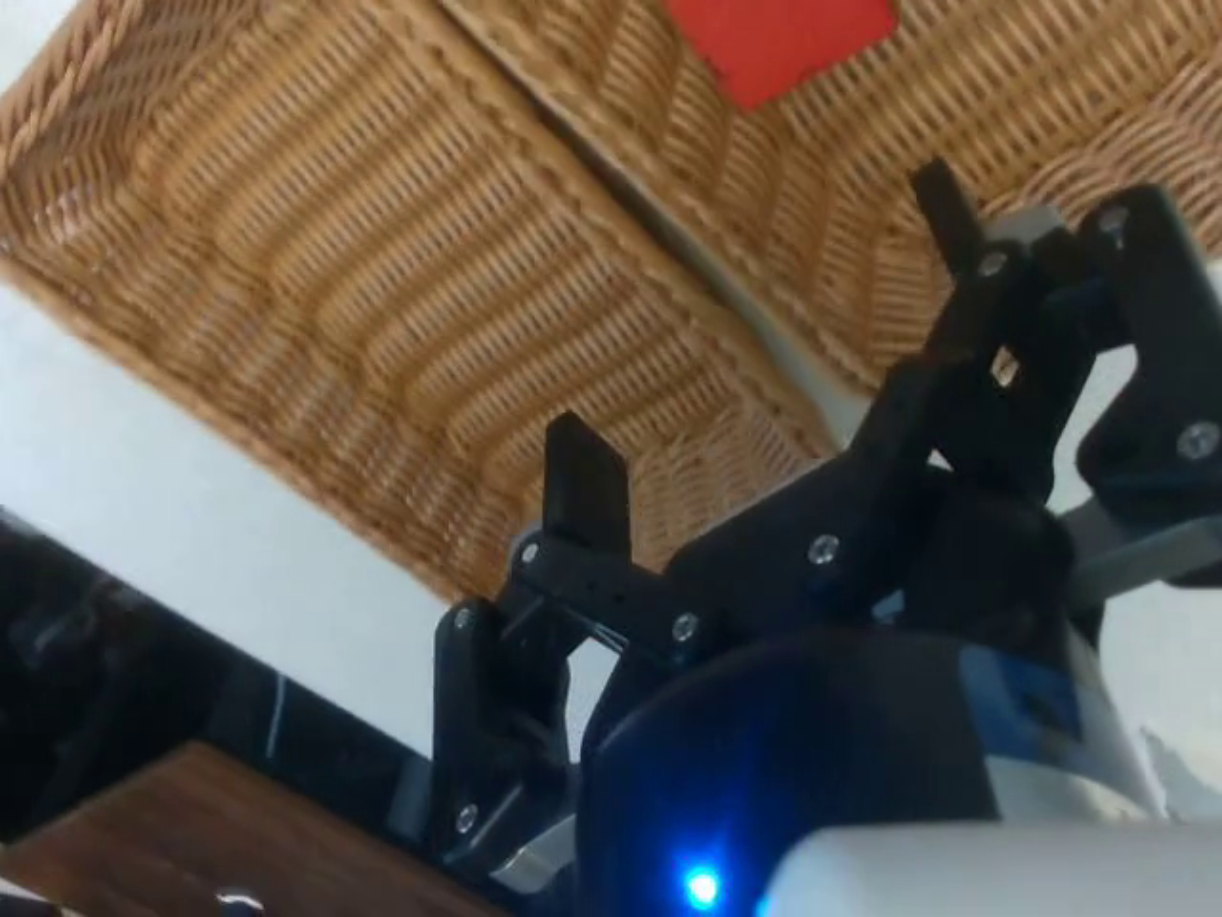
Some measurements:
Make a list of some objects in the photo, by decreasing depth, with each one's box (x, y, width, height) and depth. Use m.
- brown wooden board: [0, 743, 502, 174]; 0.921 m
- brown wicker basket: [0, 0, 827, 594]; 0.443 m
- brown wicker basket: [441, 0, 781, 386]; 0.379 m

